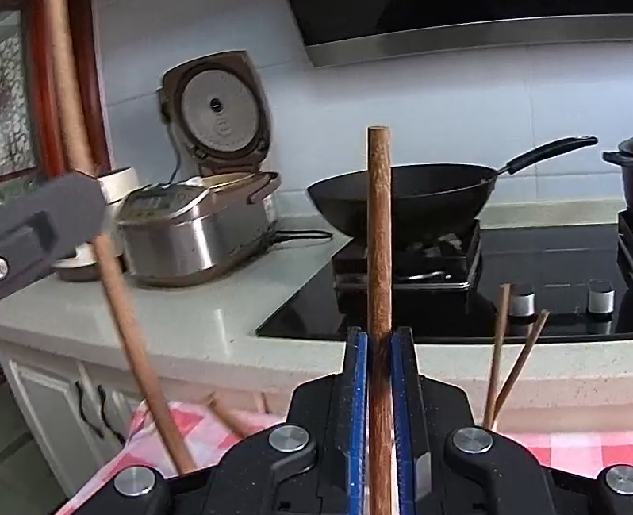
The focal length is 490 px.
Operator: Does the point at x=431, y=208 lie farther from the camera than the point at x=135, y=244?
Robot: nope
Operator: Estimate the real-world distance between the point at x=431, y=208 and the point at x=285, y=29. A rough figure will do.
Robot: A straight line from the point at x=431, y=208 to the point at x=285, y=29 would be 0.64 meters long.
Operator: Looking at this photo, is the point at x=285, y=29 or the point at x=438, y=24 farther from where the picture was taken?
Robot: For the point at x=285, y=29 versus the point at x=438, y=24, the deeper object is the point at x=285, y=29.
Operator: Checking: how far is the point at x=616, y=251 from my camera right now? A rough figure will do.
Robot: In camera coordinates, the point at x=616, y=251 has a depth of 0.70 meters.
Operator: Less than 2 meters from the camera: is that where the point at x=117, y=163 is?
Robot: yep
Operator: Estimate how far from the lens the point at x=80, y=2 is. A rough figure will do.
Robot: Seen from the camera, the point at x=80, y=2 lies at a depth of 1.21 meters.
